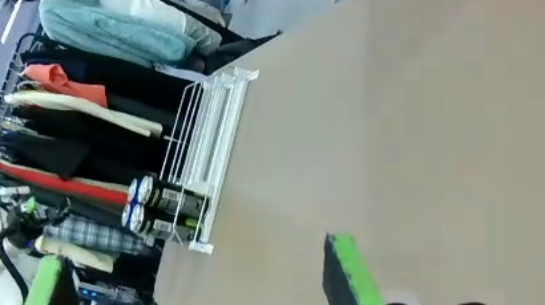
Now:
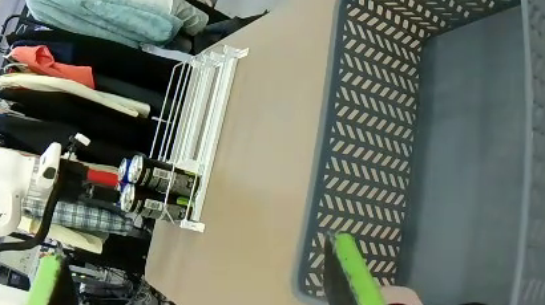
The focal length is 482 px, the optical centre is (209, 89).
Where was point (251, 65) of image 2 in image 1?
[263, 87]
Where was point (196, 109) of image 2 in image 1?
[206, 130]
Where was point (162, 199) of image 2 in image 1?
[171, 220]
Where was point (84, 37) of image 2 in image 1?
[97, 56]
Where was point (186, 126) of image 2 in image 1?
[197, 147]
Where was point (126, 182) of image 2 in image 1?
[136, 202]
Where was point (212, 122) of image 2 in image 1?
[222, 143]
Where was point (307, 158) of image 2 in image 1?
[316, 181]
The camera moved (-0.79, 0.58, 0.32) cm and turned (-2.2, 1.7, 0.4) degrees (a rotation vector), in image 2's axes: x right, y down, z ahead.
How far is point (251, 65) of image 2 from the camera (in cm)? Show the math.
Same point in image 1: (263, 87)
Lens distortion: small
With the camera's turn undone = (263, 87) rotated by (2.2, -1.7, -0.4) degrees = (249, 68)
Parallax in y = 68 - 65 = 3 px, too small to triangulate
Depth by eye ~ 100.8 cm
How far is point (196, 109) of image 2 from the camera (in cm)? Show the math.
Same point in image 1: (206, 130)
Lens distortion: small
With the camera's turn undone = (206, 130) rotated by (2.2, -1.7, -0.4) degrees = (192, 111)
Parallax in x = 192 - 196 = -4 px, too small to triangulate
Depth by eye ~ 120.7 cm
